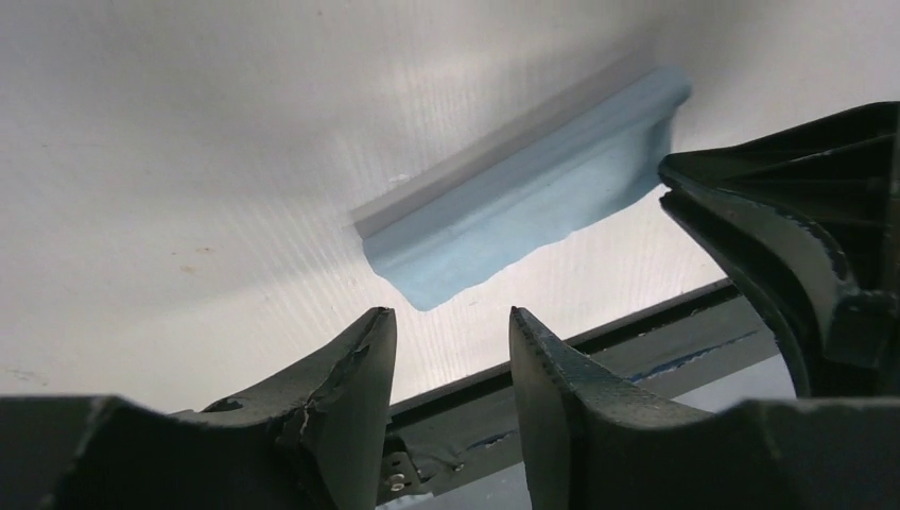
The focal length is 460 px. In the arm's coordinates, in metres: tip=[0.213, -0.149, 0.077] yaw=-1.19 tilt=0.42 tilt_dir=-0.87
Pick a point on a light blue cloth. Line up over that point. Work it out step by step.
Light blue cloth: at (583, 172)
Spot straight below the gripper: (409, 220)
Error right in the picture ≈ 0.080 m
Error up in the picture ≈ 0.004 m
Picture right, in the arm's axes = (cos(yaw), sin(yaw)) = (cos(-1.19), sin(-1.19)) = (0.372, -0.928)
Picture up, in the arm's axes = (-sin(yaw), cos(yaw)) = (0.928, 0.372)
Move = error right × picture right + error up × picture up = 0.080 × (0.372, -0.928) + 0.004 × (0.928, 0.372) = (0.033, -0.073) m
New position = tip + move = (0.213, -0.149) + (0.033, -0.073) = (0.246, -0.222) m
Length of the move = √(0.033² + (-0.073)²) = 0.080 m
Lined up before moving (within 0.02 m)? 0.080 ≥ 0.02, so no
